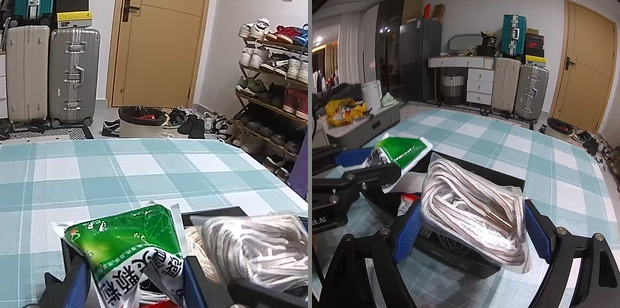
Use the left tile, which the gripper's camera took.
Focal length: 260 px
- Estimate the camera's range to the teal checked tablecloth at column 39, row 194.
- Roughly 332 mm.
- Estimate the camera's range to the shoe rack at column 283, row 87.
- Roughly 1505 mm.
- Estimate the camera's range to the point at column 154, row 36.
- Roughly 2245 mm.
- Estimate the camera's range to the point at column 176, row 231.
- Roughly 135 mm.
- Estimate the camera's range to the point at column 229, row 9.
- Roughly 2089 mm.
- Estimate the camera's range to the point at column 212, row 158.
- Roughly 542 mm.
